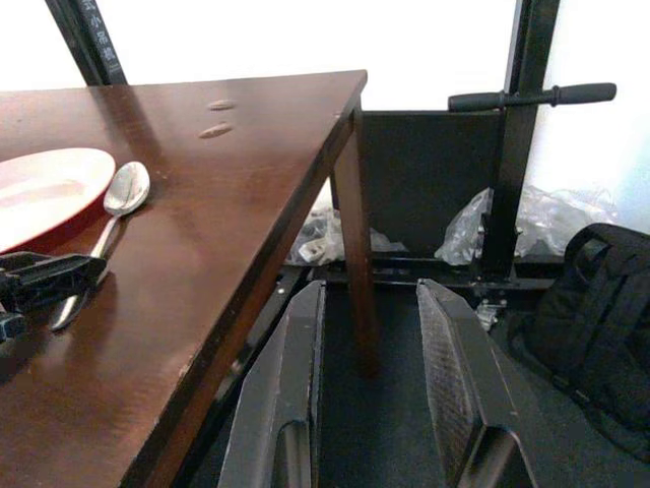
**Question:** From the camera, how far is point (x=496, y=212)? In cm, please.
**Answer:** Point (x=496, y=212) sits 88 cm from the camera.

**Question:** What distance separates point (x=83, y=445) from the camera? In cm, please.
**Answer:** In this image, the depth of point (x=83, y=445) is roughly 19 cm.

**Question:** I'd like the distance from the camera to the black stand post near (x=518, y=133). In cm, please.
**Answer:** From the look of it, the black stand post near (x=518, y=133) is 77 cm from the camera.

